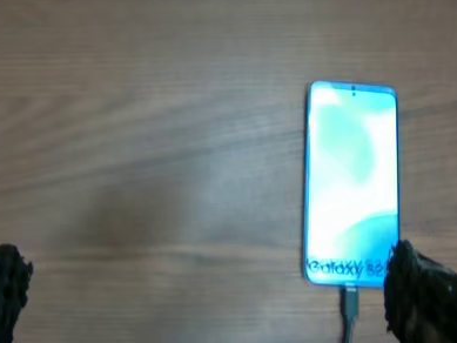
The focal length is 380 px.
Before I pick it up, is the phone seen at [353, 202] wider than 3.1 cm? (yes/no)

yes

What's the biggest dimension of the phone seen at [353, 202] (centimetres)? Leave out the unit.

16

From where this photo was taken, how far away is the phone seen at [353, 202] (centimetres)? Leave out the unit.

30

